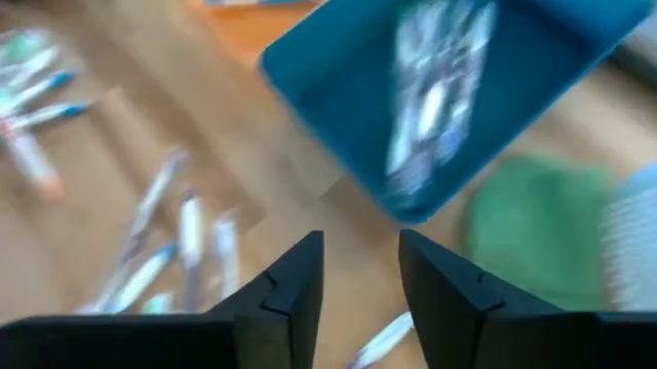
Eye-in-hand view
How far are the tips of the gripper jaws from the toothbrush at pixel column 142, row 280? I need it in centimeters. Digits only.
25.1
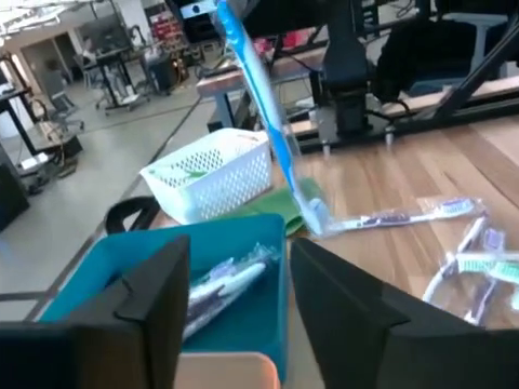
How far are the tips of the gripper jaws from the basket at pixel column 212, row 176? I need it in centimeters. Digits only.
41.2
